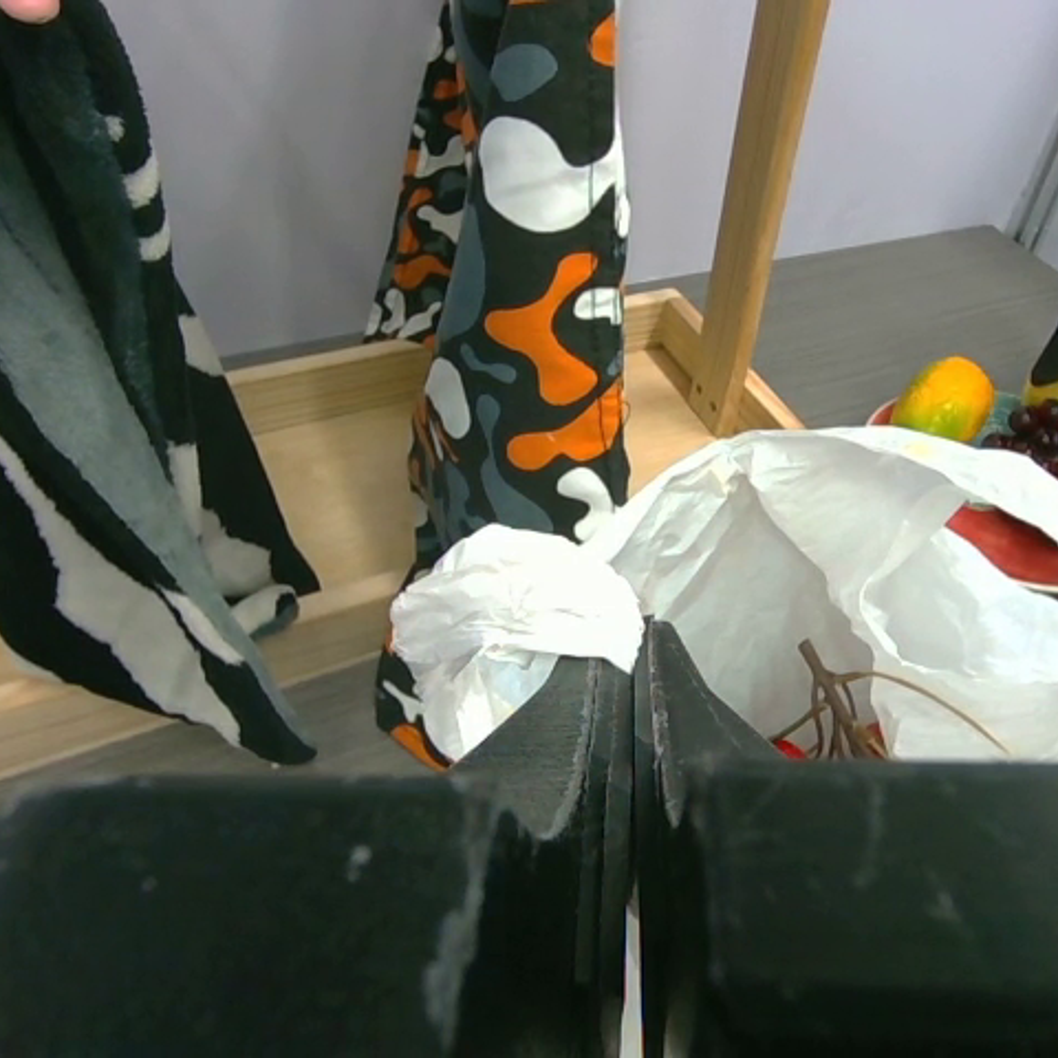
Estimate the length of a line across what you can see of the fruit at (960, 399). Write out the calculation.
Physical size ≈ 6.1 cm
Endpoints: (909, 385), (989, 407)
Size in pixels = √((989 - 909)² + (407 - 385)²) = 83 px
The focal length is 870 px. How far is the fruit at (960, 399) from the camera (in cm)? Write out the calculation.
Depth = focal length × physical size / size in pixels = 870 × 6.1 / 83 = 63.9 cm
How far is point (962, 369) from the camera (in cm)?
63.2
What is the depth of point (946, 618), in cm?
34.5
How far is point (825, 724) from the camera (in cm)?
39.9
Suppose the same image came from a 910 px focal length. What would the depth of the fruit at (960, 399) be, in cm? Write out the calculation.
Depth = focal length × physical size / size in pixels = 910 × 6.1 / 83 = 66.9 cm
